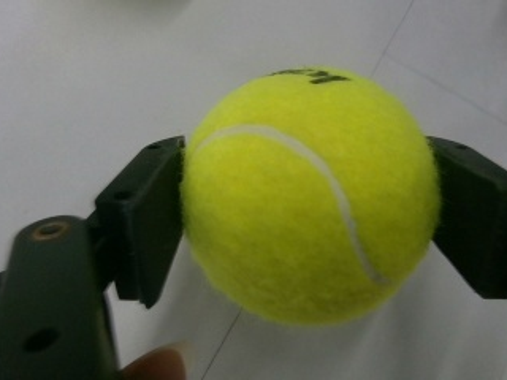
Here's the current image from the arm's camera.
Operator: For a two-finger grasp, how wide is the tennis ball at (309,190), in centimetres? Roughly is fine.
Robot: 7 centimetres.
